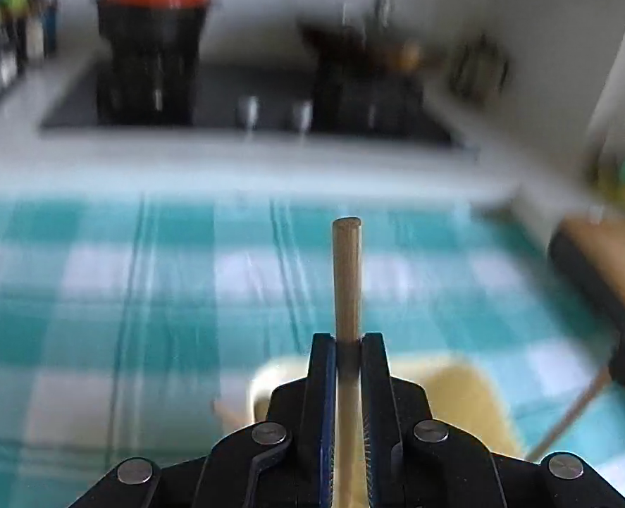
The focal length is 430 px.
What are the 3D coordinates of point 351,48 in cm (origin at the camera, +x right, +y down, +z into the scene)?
(6.2, -34.9, 68.3)

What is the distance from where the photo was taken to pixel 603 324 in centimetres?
52.9

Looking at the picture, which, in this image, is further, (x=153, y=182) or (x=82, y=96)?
(x=82, y=96)

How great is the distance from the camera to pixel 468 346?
0.46 metres

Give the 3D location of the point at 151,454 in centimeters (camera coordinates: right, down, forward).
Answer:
(-13.0, 16.0, 30.5)

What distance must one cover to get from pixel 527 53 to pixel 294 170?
2.441 feet

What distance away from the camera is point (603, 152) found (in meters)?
0.76

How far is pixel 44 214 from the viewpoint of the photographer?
0.49m

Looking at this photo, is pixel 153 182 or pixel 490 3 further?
pixel 490 3

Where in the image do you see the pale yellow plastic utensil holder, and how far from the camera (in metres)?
(478, 408), 0.262 metres

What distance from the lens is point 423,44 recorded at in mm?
716

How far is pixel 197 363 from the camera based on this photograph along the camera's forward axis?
1.263ft

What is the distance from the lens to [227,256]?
50.3 centimetres

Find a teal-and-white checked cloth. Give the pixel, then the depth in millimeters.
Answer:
[79,334], 375 millimeters

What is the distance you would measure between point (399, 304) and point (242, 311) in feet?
0.59

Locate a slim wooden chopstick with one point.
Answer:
[347, 277]

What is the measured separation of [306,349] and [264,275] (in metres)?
0.11

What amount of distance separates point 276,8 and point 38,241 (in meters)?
0.79

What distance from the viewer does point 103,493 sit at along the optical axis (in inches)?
2.37

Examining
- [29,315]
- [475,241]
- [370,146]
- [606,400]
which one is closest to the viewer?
[29,315]
